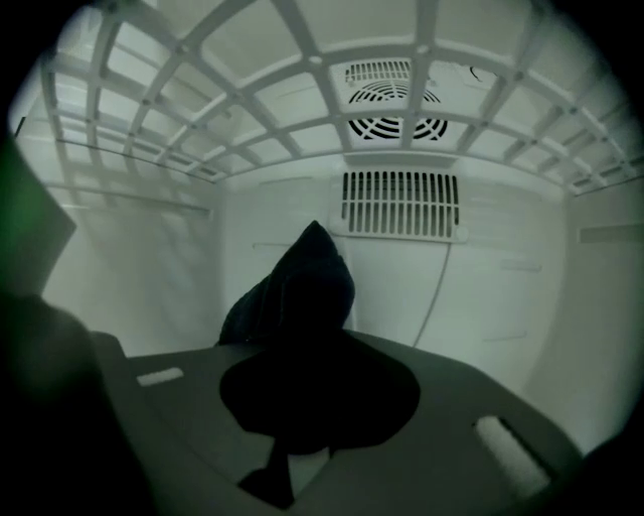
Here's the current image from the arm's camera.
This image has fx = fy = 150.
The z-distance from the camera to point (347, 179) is 11.3 centimetres.
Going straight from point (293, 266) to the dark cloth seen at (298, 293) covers 1.9 centimetres.
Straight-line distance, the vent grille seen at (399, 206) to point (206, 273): 18.9 centimetres.
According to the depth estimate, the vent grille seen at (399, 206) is 10.2 centimetres from the camera.
